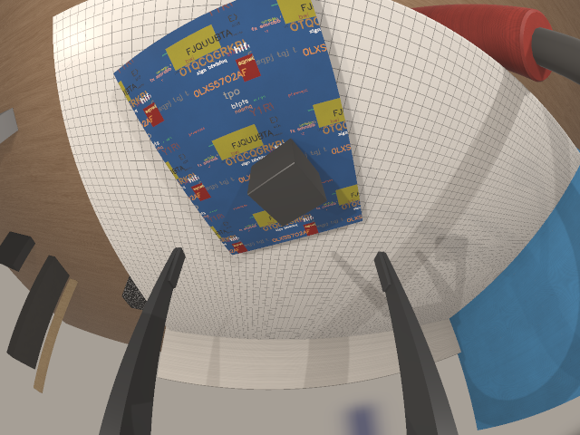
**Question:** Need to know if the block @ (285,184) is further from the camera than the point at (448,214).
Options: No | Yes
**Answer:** No

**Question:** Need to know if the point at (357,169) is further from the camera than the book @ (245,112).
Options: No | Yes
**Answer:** Yes

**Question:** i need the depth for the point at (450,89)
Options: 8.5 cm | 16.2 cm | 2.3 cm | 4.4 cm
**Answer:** 16.2 cm

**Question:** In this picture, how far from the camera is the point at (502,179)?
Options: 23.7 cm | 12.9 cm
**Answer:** 23.7 cm

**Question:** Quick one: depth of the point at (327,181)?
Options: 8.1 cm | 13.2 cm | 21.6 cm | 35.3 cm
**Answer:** 21.6 cm

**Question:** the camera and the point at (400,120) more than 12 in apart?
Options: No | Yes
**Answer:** No

